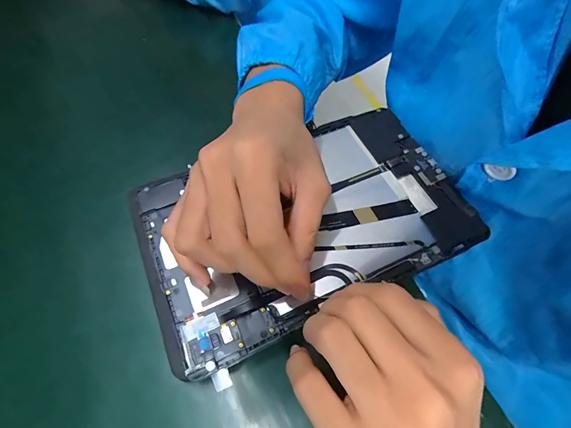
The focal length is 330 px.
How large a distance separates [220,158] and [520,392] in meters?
0.39

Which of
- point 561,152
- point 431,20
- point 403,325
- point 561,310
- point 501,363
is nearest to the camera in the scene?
point 403,325

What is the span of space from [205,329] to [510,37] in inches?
10.65

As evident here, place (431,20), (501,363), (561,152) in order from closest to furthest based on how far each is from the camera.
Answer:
(561,152)
(431,20)
(501,363)

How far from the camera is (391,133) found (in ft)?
1.01

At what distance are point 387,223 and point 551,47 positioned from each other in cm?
14.8

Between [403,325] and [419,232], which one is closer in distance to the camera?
[403,325]

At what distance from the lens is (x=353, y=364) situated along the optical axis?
147mm

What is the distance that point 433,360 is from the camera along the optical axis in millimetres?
152

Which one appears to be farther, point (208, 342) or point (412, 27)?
point (412, 27)

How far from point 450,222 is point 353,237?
0.08m

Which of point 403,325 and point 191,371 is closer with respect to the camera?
point 403,325

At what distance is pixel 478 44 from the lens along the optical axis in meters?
0.26

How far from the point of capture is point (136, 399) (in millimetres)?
576

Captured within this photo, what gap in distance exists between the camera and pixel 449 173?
0.903 ft

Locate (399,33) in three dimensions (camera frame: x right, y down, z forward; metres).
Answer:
(0.106, -0.167, 0.305)

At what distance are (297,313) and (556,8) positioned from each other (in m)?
0.24

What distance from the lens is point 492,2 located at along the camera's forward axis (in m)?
0.24

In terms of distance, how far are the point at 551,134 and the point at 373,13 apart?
0.832 ft

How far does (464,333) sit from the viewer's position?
0.37 m

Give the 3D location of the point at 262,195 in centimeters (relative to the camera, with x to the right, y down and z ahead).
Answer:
(-1.2, -1.0, 17.9)

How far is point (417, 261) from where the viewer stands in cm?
24.1

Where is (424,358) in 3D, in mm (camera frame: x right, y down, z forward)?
(64, 66, 151)
